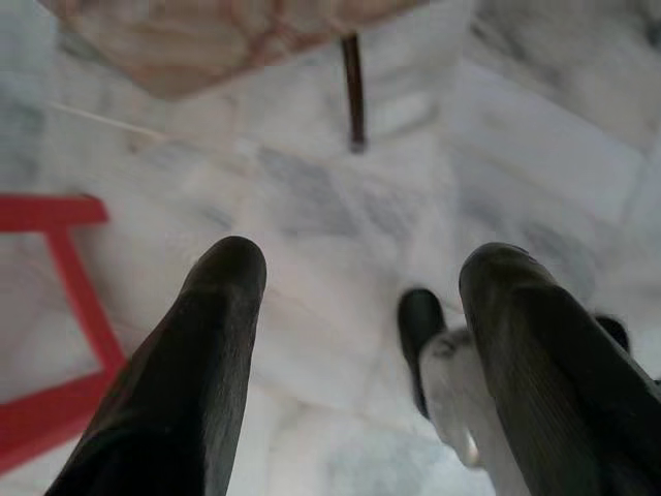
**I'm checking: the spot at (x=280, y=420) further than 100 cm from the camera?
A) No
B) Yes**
A)

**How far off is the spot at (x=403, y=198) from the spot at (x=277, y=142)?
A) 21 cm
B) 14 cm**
A)

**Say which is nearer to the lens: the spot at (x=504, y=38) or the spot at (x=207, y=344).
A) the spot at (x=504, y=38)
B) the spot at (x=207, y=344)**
B)

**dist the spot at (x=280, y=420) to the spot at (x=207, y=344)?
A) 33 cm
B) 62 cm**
B)

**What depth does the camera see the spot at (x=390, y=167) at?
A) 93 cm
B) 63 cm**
B)

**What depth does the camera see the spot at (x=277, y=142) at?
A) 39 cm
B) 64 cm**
B)

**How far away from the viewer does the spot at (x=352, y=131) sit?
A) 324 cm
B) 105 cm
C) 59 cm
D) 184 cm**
C)

